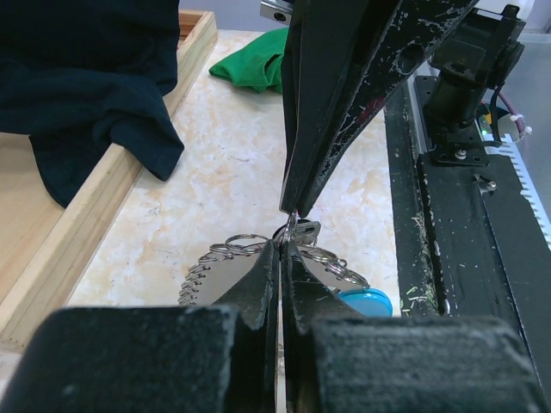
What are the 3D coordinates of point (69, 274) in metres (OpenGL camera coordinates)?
(-0.194, -0.063, -0.308)

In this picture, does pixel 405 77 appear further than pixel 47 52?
No

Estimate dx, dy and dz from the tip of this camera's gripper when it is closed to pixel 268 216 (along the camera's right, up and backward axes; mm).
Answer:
(-14, 9, -224)

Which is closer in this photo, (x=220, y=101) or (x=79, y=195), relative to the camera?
(x=79, y=195)

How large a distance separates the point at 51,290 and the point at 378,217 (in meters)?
0.325

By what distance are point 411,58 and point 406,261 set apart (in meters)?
0.285

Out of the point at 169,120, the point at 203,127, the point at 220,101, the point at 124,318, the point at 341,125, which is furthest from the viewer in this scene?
the point at 220,101

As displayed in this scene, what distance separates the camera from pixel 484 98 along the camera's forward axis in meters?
0.482

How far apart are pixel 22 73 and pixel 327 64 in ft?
1.246

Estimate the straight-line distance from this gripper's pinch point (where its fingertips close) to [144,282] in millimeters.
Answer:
225

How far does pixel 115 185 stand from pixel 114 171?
0.016 metres

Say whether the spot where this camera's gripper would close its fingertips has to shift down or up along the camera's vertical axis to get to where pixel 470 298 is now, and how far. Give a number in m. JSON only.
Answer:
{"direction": "down", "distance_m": 0.066}

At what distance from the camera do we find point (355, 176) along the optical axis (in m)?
0.410

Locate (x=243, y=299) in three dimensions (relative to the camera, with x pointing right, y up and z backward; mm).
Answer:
(-9, -24, -86)

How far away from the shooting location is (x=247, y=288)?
9.4 centimetres

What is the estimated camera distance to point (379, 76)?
111 mm

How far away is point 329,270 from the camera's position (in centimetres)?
16.2

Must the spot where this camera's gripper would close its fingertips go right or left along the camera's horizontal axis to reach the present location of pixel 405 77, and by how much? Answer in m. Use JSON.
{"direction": "right", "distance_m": 0.041}

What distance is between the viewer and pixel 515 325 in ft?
0.964

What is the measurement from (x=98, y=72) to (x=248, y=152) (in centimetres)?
19.1

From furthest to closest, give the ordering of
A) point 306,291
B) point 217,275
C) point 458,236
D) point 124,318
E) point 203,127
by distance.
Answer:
point 203,127
point 458,236
point 217,275
point 306,291
point 124,318

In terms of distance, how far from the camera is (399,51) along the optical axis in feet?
0.344

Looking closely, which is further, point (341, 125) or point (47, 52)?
point (47, 52)

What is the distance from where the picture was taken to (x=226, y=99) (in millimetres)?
508

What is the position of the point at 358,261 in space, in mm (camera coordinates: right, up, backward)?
(79, -55, -340)

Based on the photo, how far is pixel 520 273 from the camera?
323 millimetres

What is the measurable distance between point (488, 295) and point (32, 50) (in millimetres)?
532
